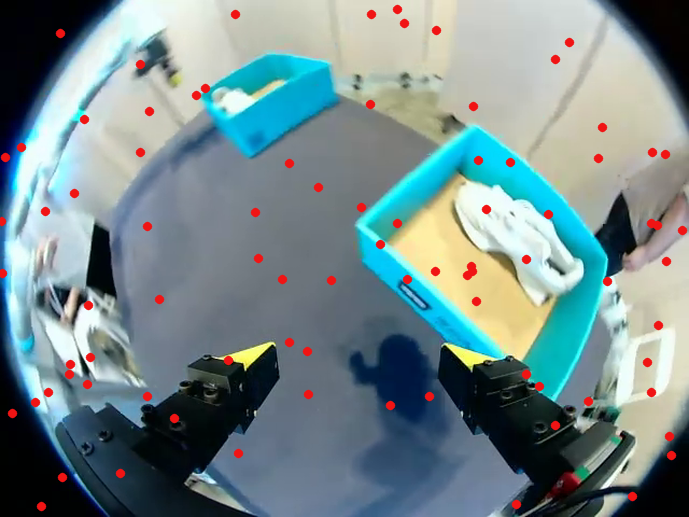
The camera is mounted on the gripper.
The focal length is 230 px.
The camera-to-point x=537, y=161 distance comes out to 110 cm.
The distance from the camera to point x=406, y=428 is 31 cm.
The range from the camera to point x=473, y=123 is 133 cm.
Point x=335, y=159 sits 47 cm from the camera.
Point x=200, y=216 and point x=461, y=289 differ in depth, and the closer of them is point x=461, y=289.
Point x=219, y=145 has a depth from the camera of 53 cm.
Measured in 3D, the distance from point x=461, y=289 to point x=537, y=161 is 151 cm.
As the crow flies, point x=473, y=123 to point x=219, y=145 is 169 cm.
